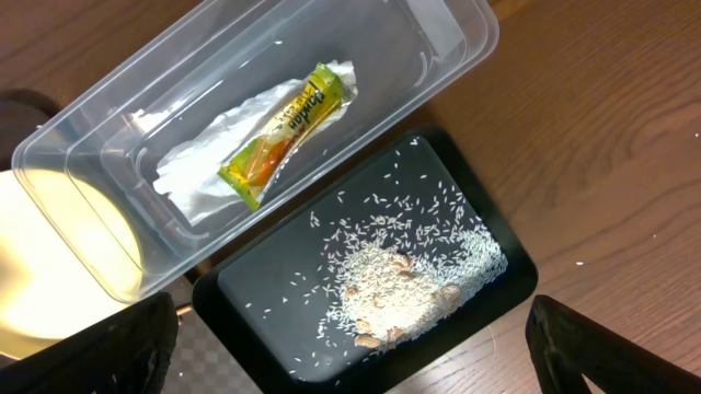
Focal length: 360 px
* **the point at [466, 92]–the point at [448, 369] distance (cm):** 28.2
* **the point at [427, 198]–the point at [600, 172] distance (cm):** 17.3
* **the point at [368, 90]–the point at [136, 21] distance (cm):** 21.9
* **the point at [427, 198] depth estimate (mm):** 345
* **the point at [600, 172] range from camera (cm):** 34.6
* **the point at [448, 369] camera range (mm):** 370
